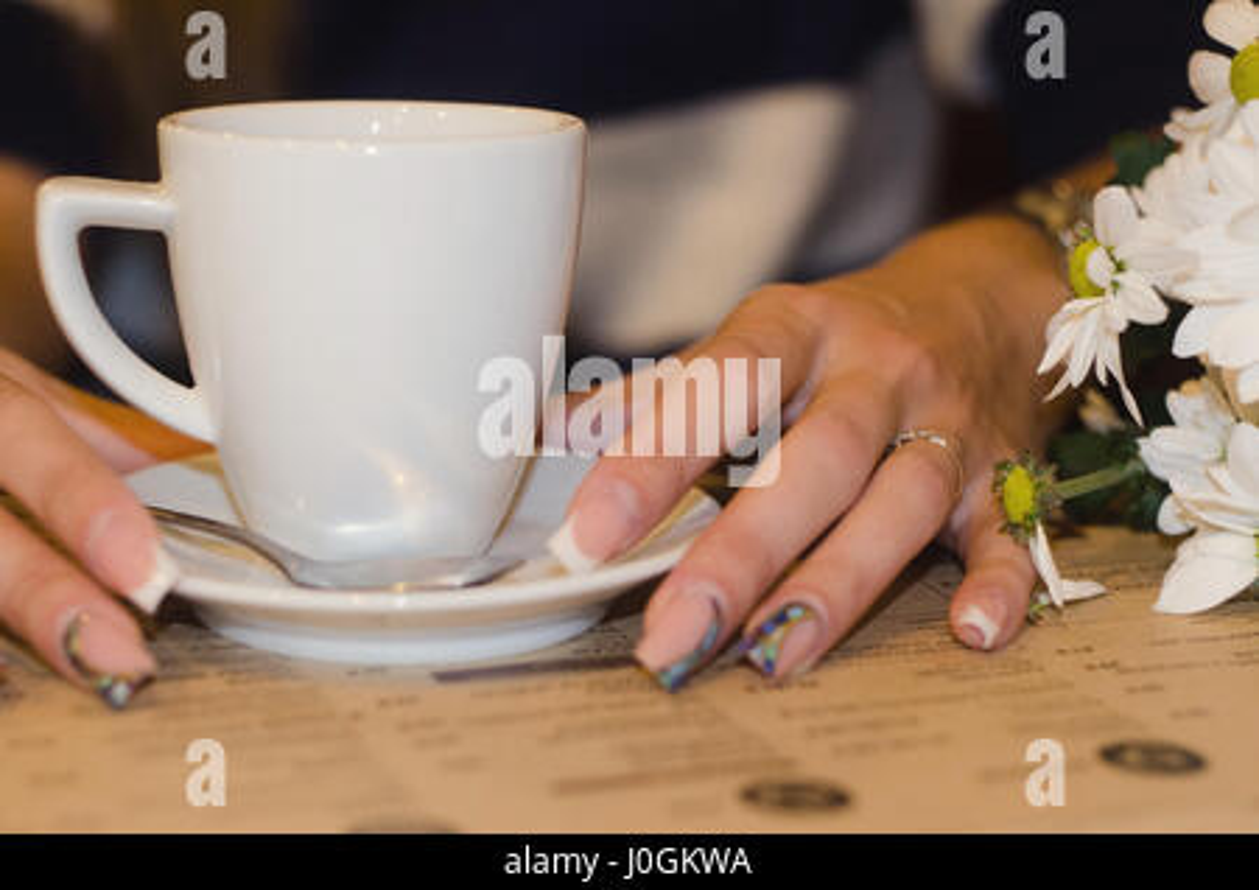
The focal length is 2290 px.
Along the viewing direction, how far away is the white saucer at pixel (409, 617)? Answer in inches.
about 19.0 inches
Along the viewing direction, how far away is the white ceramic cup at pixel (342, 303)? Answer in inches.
about 19.7 inches
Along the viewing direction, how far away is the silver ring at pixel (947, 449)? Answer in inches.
about 22.7 inches
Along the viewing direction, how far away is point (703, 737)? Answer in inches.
about 18.5 inches
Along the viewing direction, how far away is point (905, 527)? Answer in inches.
about 21.4 inches
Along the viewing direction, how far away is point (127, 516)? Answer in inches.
about 19.7 inches
